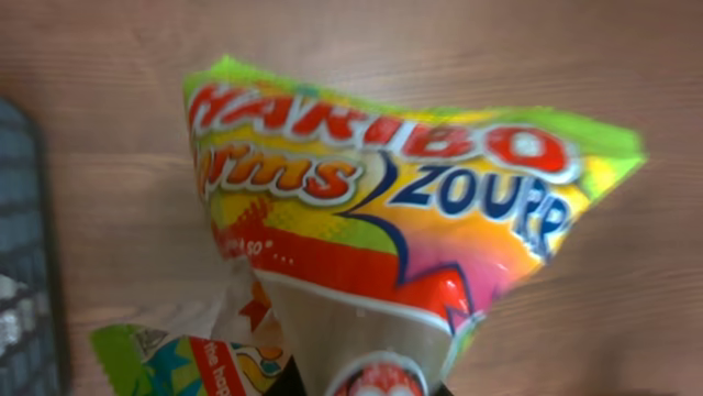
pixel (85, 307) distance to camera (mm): 373
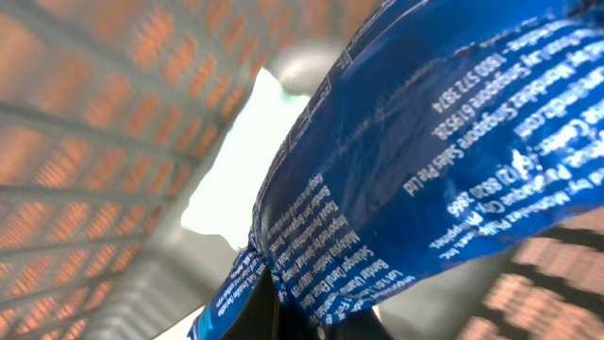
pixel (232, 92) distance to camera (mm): 221
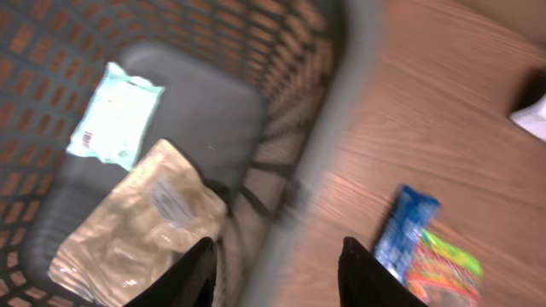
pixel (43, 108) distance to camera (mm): 301
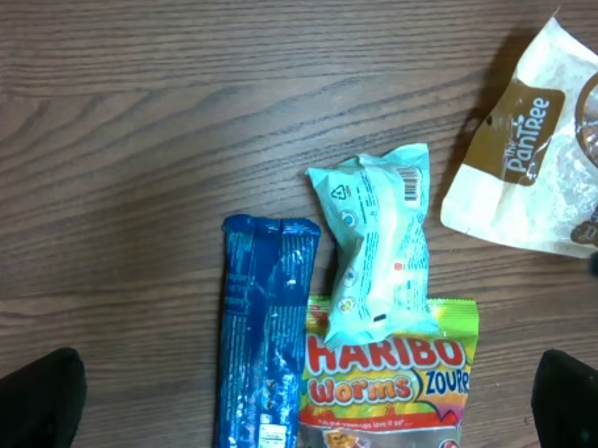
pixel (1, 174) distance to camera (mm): 265
